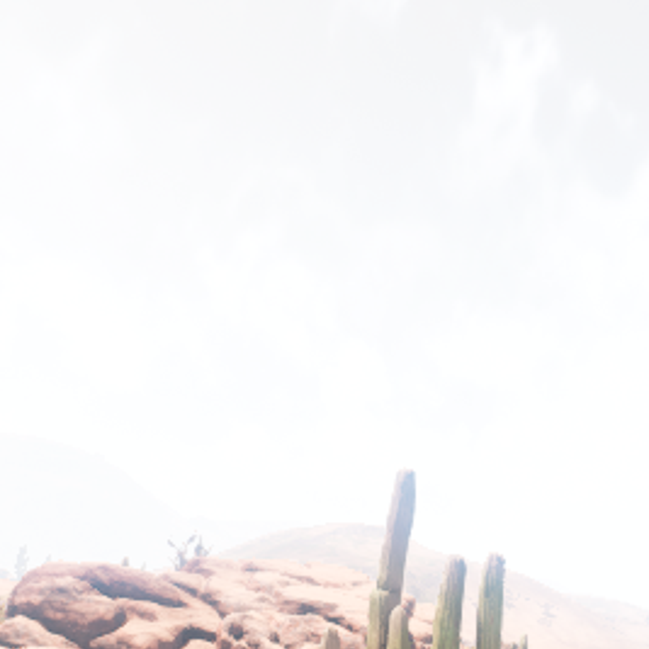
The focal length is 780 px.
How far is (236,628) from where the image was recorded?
710 inches

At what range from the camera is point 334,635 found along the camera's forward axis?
6041mm

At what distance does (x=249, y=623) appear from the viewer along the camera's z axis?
1803 cm

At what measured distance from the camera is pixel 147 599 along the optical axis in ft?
63.9

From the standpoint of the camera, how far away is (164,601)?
19.5 meters

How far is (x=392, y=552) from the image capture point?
7120 millimetres

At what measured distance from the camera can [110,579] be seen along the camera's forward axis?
65.0 feet

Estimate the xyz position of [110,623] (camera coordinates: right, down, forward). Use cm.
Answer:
(-491, 717, 1789)

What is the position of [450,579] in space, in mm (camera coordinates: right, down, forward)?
(1127, 2331, 6526)

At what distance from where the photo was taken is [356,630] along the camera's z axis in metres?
17.4

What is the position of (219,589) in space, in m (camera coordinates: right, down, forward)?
(-2.72, 7.27, 20.24)

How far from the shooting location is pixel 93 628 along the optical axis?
1780 centimetres
